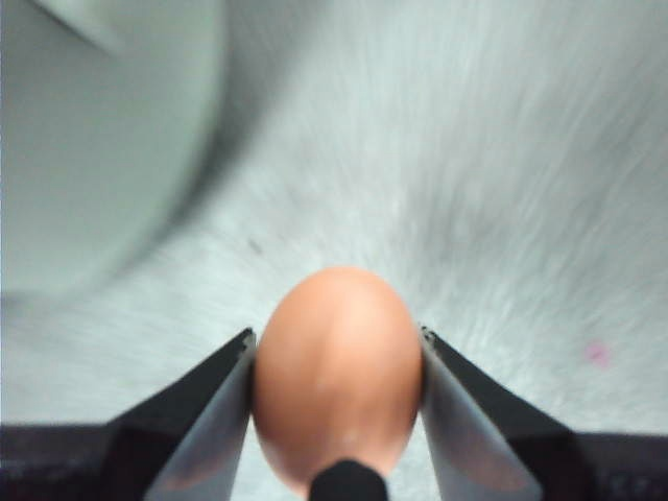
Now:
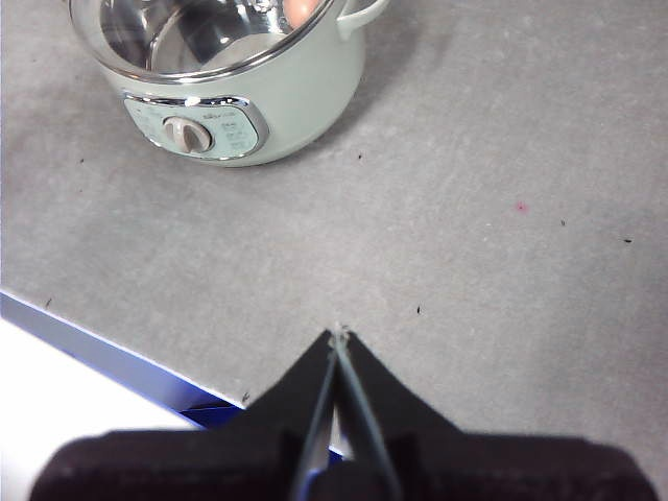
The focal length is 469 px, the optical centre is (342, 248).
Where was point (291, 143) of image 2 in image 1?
[87, 276]
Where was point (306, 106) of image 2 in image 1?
[74, 227]
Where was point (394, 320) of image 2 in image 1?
out of view
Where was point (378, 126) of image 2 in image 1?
[287, 173]
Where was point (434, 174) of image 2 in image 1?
[414, 284]
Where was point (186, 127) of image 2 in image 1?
out of view
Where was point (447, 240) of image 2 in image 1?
hidden
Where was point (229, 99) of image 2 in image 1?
out of view
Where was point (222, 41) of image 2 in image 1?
out of view
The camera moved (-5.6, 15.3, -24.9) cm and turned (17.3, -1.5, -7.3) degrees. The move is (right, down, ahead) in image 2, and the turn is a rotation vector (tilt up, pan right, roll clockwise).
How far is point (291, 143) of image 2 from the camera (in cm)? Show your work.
Same point in image 1: (87, 276)
Lens distortion: small
Without the rotation = (87, 276) rotated by (-17.3, 1.5, 7.3) degrees = (78, 389)
Disparity in y = 389 − 143 = 246 px
Pixels from centre = 389 − 248 = 141 px
Depth = (focal length × move down − pixels from centre × move ahead) ÷ disparity = (469 × 15.3 − 141 × (-24.9)) ÷ 246 = (7175.7 − (-3510.9)) ÷ 246 = 10686.6 ÷ 246 = 43.4 cm
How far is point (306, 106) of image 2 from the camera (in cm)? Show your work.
Same point in image 1: (74, 227)
Lens distortion: small
Without the rotation = (74, 227) rotated by (-17.3, 1.5, 7.3) degrees = (80, 336)
Disparity in y = 336 − 106 = 230 px
Pixels from centre = 336 − 248 = 88 px
Depth = (focal length × move down − pixels from centre × move ahead) ÷ disparity = (469 × 15.3 − 88 × (-24.9)) ÷ 230 = (7175.7 − (-2191.2)) ÷ 230 = 9366.9 ÷ 230 = 40.7 cm
